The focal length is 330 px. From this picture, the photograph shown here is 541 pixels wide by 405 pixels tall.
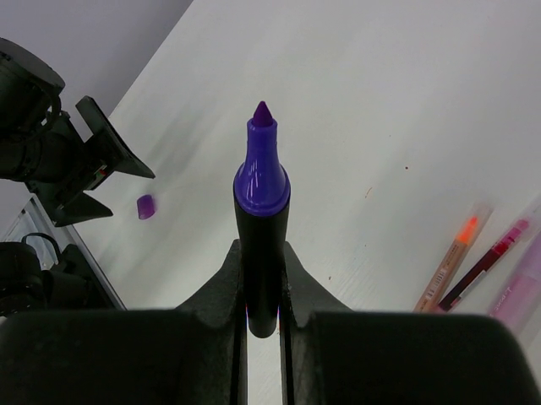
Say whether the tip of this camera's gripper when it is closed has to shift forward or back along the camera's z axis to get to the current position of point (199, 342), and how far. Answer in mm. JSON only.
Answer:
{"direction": "back", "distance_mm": 110}

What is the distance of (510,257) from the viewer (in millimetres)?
270

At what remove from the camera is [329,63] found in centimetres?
42.9

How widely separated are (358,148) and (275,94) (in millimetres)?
154

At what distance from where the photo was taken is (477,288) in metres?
0.274

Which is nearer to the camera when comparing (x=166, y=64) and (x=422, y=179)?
(x=422, y=179)

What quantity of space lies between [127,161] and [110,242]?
19.5 cm

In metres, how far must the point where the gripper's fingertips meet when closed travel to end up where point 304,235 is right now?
0.220

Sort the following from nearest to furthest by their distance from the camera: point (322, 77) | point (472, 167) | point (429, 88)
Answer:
point (472, 167) < point (429, 88) < point (322, 77)

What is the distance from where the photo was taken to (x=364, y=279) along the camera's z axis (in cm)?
31.9

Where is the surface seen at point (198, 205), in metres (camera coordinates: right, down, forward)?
(-0.096, 0.003, 0.452)

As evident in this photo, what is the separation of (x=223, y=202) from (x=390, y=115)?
0.227 metres

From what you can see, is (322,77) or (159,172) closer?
(322,77)

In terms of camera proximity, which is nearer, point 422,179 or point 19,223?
point 422,179

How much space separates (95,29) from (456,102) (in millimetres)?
620

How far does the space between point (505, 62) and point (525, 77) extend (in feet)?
0.084

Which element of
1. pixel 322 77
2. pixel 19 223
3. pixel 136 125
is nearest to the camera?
pixel 322 77

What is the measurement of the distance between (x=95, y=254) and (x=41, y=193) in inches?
7.00

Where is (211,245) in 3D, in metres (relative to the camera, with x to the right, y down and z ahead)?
(-0.072, 0.054, 0.419)

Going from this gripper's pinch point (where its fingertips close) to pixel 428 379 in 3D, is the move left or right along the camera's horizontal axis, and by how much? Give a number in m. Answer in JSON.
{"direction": "right", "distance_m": 0.017}

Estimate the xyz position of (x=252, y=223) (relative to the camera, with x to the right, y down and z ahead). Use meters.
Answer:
(-0.005, 0.006, 0.093)

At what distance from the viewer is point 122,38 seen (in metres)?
0.643

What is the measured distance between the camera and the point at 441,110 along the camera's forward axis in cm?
33.9

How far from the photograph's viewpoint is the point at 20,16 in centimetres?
53.0

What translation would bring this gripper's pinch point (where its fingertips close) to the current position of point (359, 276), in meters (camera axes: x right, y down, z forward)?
(0.091, 0.051, 0.174)

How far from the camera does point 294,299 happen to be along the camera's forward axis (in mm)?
83

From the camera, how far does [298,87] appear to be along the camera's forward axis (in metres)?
0.439
